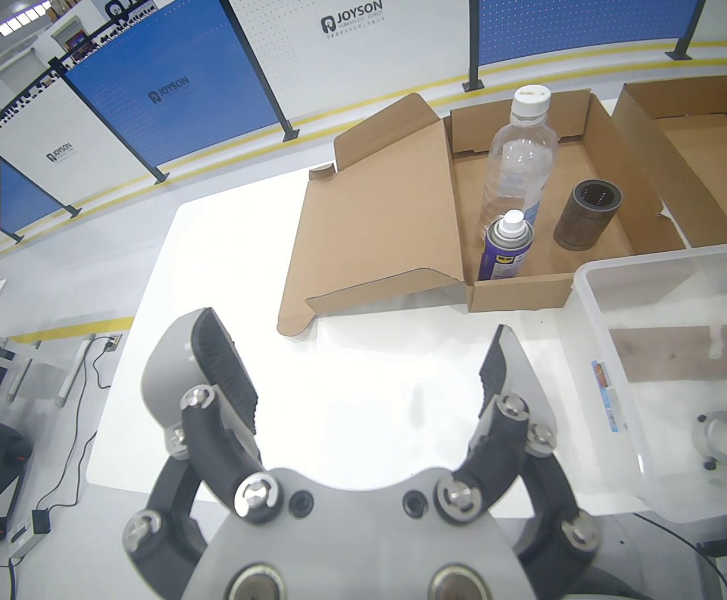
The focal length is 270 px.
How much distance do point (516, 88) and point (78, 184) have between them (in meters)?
4.385

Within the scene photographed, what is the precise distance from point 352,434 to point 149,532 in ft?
0.903

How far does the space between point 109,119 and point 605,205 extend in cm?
345.6

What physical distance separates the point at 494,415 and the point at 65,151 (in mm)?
4155

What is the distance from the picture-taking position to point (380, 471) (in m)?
0.291

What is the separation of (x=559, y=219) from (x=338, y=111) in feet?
7.900

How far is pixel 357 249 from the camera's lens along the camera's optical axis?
15.49 inches

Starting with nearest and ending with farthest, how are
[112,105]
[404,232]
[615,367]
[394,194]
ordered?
1. [615,367]
2. [404,232]
3. [394,194]
4. [112,105]

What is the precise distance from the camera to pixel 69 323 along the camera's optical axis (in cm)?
196.6

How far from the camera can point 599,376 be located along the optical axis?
0.724 ft

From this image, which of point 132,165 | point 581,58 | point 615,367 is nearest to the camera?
point 615,367

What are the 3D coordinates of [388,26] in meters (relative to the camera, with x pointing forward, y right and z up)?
(1.658, 0.208, 1.849)

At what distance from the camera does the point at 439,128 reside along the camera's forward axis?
1.346 ft

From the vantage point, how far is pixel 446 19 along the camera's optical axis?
1603mm

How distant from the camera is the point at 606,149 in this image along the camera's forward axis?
1.135ft

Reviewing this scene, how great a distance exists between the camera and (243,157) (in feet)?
7.660

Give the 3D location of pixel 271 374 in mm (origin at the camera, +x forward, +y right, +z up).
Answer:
(380, -119, -90)

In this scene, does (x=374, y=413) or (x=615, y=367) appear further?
(x=374, y=413)

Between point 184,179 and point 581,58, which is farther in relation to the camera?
point 184,179

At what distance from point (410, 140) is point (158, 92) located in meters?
2.707

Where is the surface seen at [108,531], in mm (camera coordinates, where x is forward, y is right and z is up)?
(1052, -1074, -953)

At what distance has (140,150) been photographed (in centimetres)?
248.6

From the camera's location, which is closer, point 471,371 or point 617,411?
point 617,411
